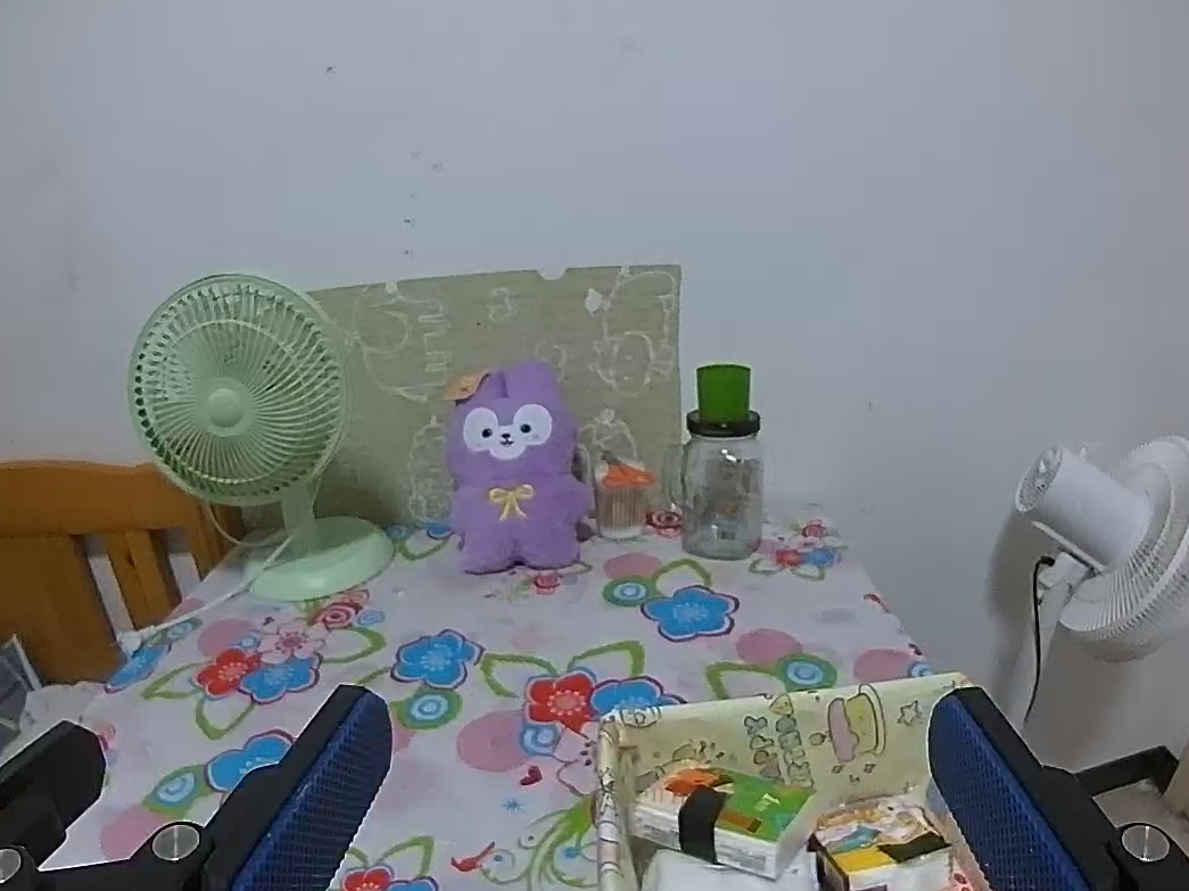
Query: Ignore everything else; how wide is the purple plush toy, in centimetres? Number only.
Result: 12.4
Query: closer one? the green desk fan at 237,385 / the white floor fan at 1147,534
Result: green desk fan
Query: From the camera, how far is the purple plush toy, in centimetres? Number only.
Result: 67.3
